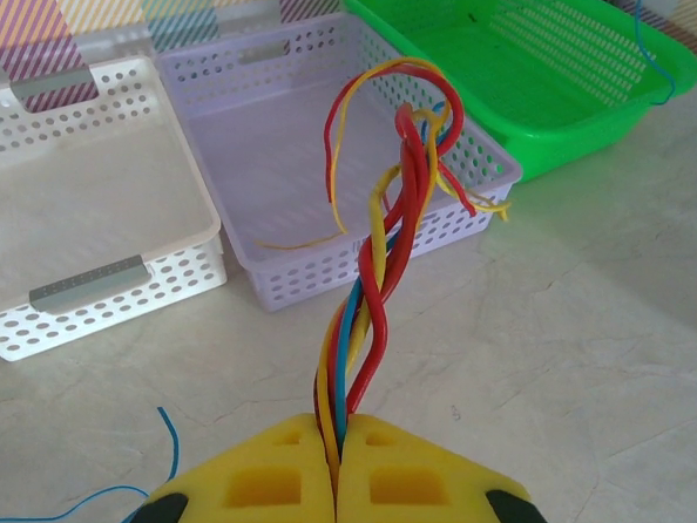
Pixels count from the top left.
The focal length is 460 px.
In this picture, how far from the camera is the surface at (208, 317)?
400 millimetres.
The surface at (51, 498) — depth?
309 millimetres.
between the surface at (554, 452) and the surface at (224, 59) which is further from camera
The surface at (224, 59).
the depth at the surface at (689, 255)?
456 millimetres.
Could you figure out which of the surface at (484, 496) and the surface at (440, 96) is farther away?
The surface at (440, 96).
